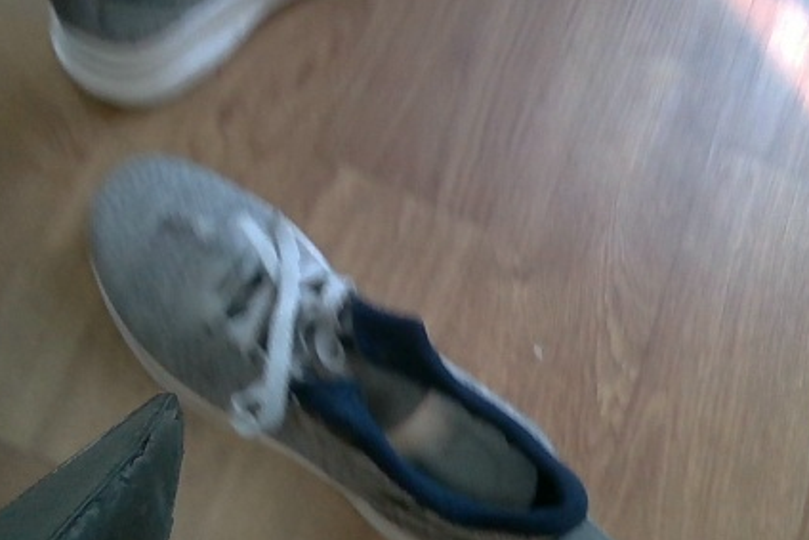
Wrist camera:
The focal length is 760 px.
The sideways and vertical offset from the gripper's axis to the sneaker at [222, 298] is 9.7 centimeters left and 10.2 centimeters down.
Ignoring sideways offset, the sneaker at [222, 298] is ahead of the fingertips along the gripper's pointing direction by 18.3 centimeters.
